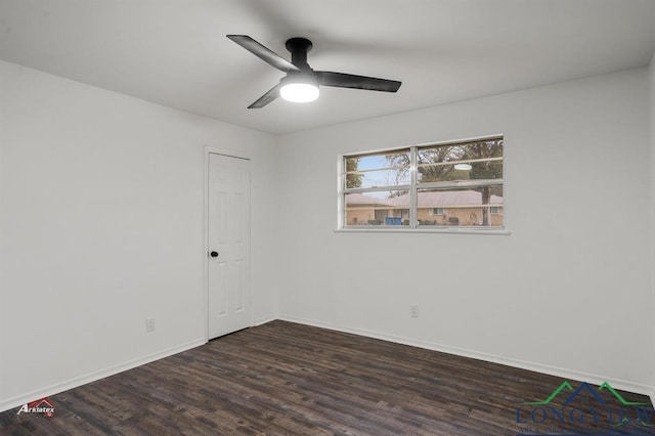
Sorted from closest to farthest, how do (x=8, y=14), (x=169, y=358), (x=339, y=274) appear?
(x=8, y=14)
(x=169, y=358)
(x=339, y=274)

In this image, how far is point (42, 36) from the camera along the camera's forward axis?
2.28 meters

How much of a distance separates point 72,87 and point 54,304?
1.74m

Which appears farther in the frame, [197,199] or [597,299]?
[197,199]

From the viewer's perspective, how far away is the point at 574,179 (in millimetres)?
3078

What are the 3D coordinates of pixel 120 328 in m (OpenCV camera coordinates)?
(-1.85, 0.98, 3.28)

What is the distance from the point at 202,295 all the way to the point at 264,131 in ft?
7.15

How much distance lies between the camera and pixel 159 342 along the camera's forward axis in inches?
141

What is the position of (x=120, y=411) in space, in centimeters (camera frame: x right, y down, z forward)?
(-145, 135, 256)

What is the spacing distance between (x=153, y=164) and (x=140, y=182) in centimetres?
22

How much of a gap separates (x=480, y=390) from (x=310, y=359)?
1.50 metres

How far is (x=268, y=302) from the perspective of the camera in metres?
4.87

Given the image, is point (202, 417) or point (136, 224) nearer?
point (202, 417)

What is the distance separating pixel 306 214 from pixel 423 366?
90.7 inches

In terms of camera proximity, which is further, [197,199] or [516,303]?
[197,199]

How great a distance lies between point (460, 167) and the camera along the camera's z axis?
147 inches

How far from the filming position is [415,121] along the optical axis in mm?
3908

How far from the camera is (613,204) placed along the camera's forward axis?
293cm

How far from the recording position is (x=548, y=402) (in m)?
2.65

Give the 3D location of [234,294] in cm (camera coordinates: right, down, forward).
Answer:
(-111, 91, 440)

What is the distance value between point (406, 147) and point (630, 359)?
2.67 metres

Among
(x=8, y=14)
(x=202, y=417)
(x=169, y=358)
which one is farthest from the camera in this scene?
(x=169, y=358)

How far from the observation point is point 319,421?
2422 millimetres
